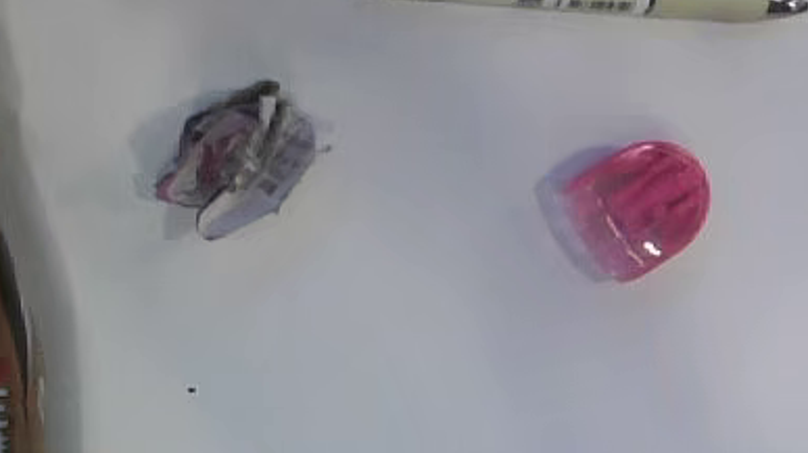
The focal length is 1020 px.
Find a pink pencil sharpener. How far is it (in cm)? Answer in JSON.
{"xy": [631, 209], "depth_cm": 31.6}
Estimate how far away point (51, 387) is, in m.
0.304
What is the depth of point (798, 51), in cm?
34.1
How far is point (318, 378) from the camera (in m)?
0.316
